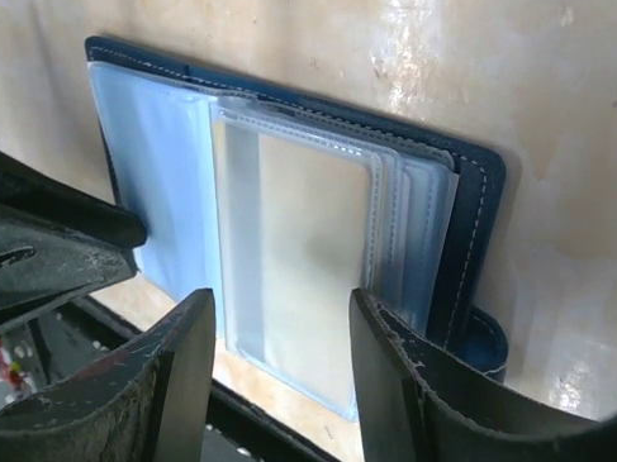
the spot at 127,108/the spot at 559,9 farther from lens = spot at 127,108
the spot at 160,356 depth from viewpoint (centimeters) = 9
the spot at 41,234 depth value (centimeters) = 19
